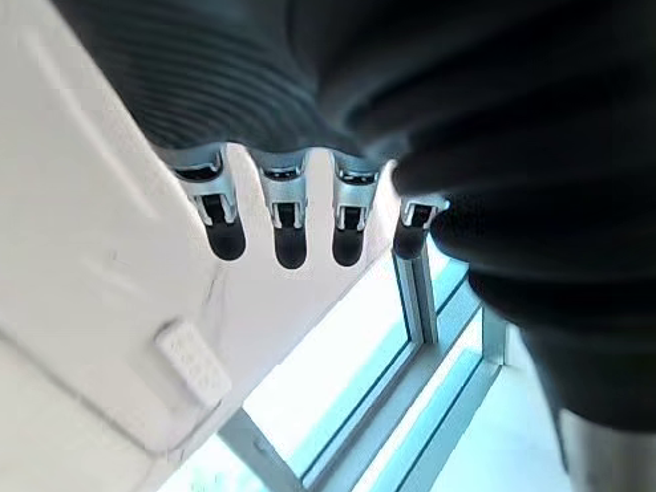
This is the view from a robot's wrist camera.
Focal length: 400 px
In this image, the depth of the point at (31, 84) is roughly 58 cm.
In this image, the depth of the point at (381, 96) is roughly 6 cm.
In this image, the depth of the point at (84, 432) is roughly 57 cm.
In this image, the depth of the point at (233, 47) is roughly 7 cm.
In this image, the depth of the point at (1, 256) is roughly 59 cm.
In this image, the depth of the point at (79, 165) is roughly 64 cm.
